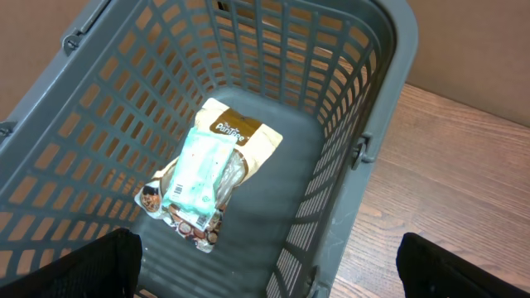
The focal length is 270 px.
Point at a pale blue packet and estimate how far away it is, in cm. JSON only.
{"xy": [209, 146], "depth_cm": 41.7}
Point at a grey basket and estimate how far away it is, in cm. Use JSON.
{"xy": [304, 61], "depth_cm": 35.8}
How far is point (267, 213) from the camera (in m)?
0.434
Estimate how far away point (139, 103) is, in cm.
35.5
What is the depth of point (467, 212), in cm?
43.8
